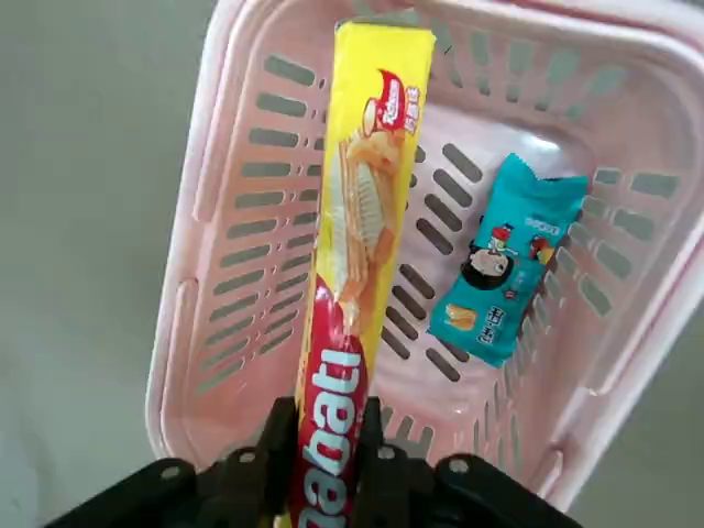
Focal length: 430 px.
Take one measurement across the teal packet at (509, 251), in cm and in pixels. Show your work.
Actual size ≈ 12.2 cm
Endpoints: (464, 349), (544, 179)
Size in the image = √((544 - 464)² + (349 - 179)²) = 188 px
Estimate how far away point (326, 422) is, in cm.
11.5
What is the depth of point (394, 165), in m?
0.106
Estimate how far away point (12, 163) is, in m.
0.437
